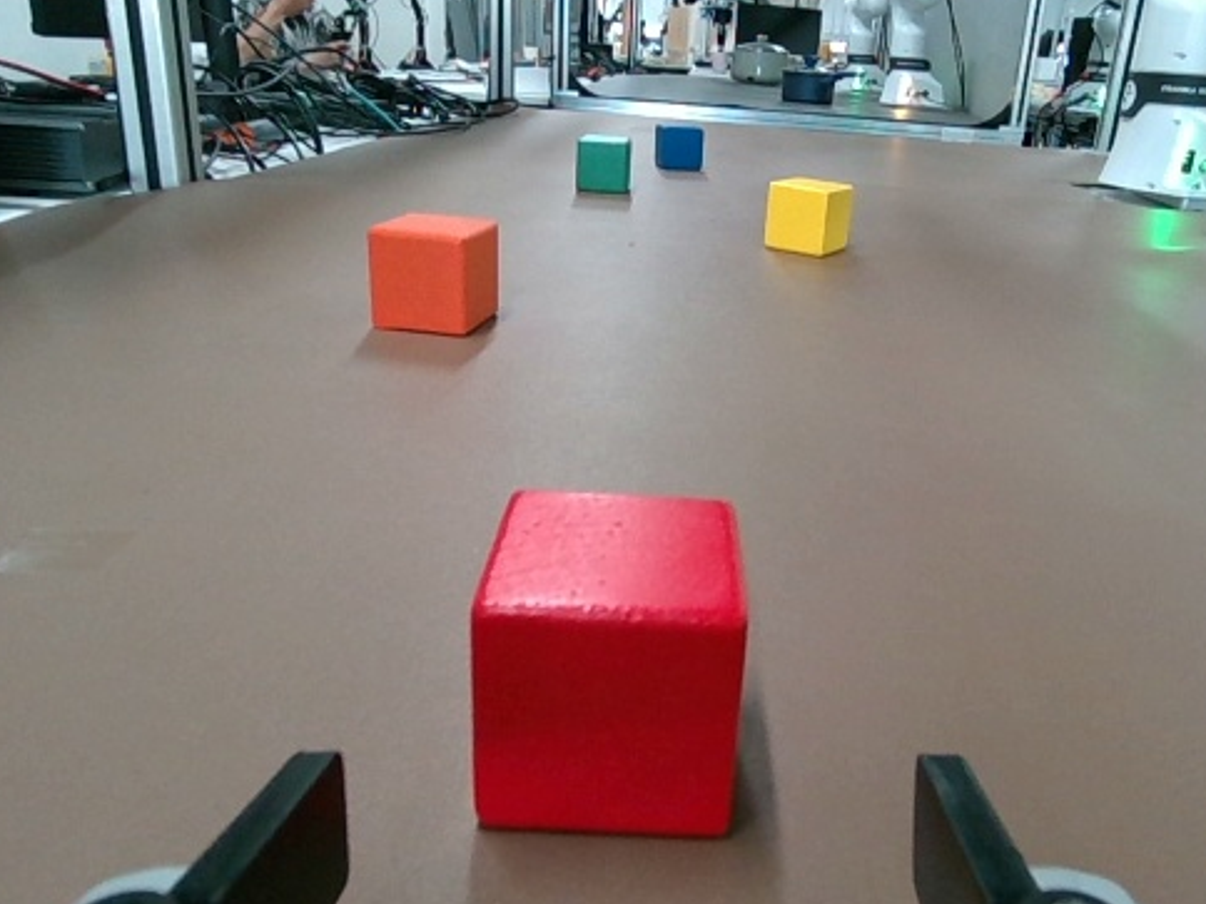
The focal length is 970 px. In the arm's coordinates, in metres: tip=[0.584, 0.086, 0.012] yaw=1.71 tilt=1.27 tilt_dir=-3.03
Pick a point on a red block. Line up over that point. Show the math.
Red block: pixel (611, 663)
Where the gripper would land: (630, 878)
Error right in the image ≈ -0.004 m
Error up in the image ≈ 0.012 m
Image right, in the arm's axes = (cos(yaw), sin(yaw)) = (cos(1.71), sin(1.71)) = (-0.139, 0.990)
Image up, in the arm's axes = (-sin(yaw), cos(yaw)) = (-0.990, -0.139)
Move = error right × image right + error up × image up = -0.004 × (-0.139, 0.990) + 0.012 × (-0.990, -0.139) = (-0.011, -0.006) m
Goal = tip + move = (0.584, 0.086) + (-0.011, -0.006) = (0.573, 0.080) m
Distance to move = √((-0.011)² + (-0.006)²) = 0.013 m
Lined up before the move (within 0.02 m)? 0.013 < 0.02, so yes
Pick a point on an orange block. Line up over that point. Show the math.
Orange block: pixel (437, 275)
Where the gripper would land: (630, 878)
Error right in the image ≈ -0.109 m
Error up in the image ≈ 0.323 m
Image right, in the arm's axes = (cos(yaw), sin(yaw)) = (cos(1.71), sin(1.71)) = (-0.139, 0.990)
Image up, in the arm's axes = (-sin(yaw), cos(yaw)) = (-0.990, -0.139)
Move = error right × image right + error up × image up = -0.109 × (-0.139, 0.990) + 0.323 × (-0.990, -0.139) = (-0.305, -0.153) m
Goal = tip + move = (0.584, 0.086) + (-0.305, -0.153) = (0.279, -0.067) m
Distance to move = √((-0.305)² + (-0.153)²) = 0.341 m
Lined up before the move (within 0.02 m)? 0.341 ≥ 0.02, so no
